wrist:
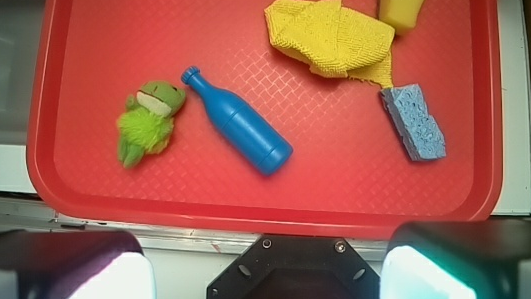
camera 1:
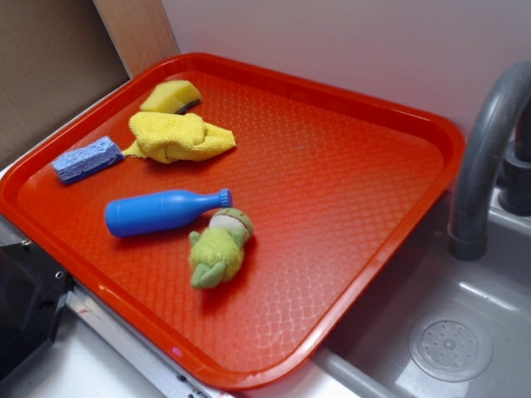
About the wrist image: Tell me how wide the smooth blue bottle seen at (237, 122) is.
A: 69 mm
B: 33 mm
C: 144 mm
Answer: B
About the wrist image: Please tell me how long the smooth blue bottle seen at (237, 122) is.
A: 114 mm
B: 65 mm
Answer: A
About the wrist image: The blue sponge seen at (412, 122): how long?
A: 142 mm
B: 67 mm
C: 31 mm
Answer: B
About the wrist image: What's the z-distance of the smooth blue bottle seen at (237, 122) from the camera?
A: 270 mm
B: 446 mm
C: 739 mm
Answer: A
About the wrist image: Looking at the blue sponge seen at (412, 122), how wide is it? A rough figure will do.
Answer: 30 mm
